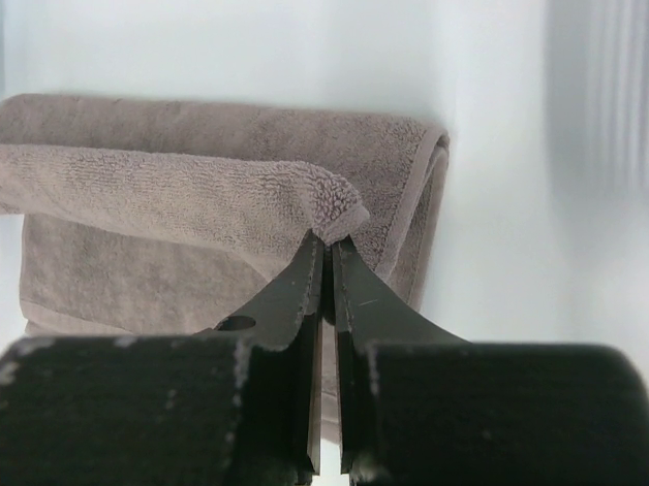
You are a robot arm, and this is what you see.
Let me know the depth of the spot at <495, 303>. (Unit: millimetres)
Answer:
I'd say 236 millimetres.
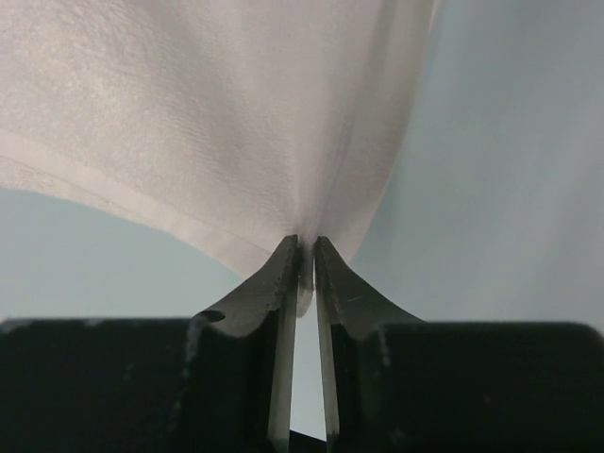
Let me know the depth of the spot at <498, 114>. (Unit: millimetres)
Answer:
I'd say 173 millimetres.
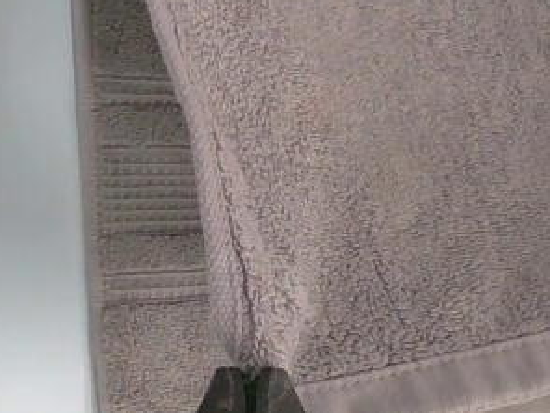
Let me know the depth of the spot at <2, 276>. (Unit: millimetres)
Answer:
I'd say 216 millimetres.
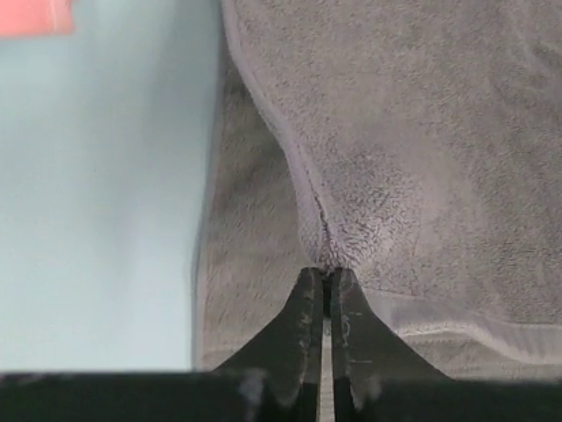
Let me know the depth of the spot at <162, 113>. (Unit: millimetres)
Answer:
I'd say 270 millimetres.
